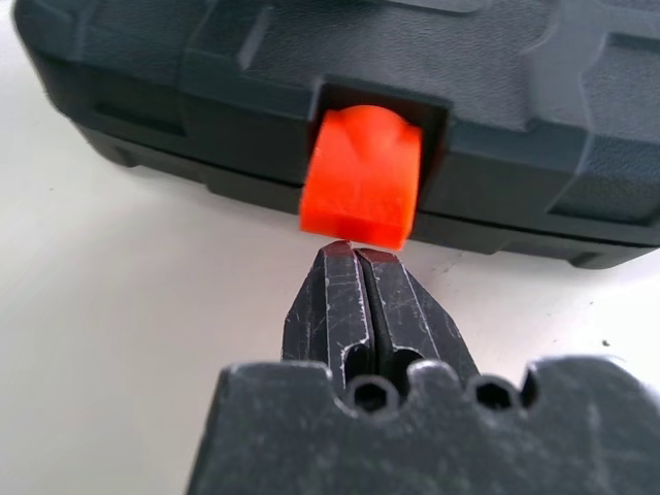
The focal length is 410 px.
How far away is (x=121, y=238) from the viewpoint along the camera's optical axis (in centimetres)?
15.1

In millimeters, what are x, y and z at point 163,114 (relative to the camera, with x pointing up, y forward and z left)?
(39, 123, 50)

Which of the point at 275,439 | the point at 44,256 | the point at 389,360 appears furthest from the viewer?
the point at 44,256

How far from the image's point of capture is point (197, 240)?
15.2 centimetres

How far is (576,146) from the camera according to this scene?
0.11 meters

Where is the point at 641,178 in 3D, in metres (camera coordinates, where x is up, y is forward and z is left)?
(0.017, 0.112, -0.086)

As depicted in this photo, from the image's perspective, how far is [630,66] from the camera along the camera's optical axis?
0.404ft

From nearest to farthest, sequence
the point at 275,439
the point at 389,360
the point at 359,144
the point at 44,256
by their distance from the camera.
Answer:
the point at 275,439, the point at 389,360, the point at 359,144, the point at 44,256

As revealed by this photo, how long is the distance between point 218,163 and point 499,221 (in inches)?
3.68

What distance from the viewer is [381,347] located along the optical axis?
2.60 inches

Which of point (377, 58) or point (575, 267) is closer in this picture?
point (377, 58)

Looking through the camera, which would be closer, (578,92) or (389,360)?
(389,360)

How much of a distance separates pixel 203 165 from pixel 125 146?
3.3 centimetres

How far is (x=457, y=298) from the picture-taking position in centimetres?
15.0

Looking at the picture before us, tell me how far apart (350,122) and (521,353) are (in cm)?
10.1

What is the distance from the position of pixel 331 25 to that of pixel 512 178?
0.224 feet

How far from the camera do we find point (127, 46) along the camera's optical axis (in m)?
0.11

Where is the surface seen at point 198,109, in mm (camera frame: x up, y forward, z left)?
(37, 115, 36)

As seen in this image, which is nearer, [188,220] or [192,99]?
[192,99]

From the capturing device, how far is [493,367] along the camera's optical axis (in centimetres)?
13.9

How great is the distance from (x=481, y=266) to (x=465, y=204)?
4.2cm

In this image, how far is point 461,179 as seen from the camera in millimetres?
116

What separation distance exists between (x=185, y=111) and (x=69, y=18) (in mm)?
42
